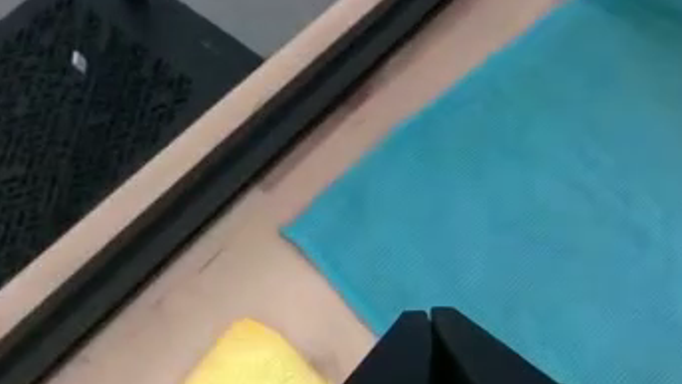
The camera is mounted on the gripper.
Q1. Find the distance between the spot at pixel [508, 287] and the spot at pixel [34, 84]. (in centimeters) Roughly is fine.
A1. Estimated: 54 centimeters.

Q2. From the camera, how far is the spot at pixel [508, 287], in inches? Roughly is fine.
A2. I'd say 12 inches.

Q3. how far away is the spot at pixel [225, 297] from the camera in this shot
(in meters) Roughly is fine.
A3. The camera is 0.29 meters from the spot at pixel [225, 297].

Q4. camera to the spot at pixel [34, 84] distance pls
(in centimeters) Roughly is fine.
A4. Maybe 65 centimeters.

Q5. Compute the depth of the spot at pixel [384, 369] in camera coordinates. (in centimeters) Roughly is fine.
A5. The depth is 8 centimeters.

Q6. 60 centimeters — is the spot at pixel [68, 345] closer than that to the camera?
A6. Yes.

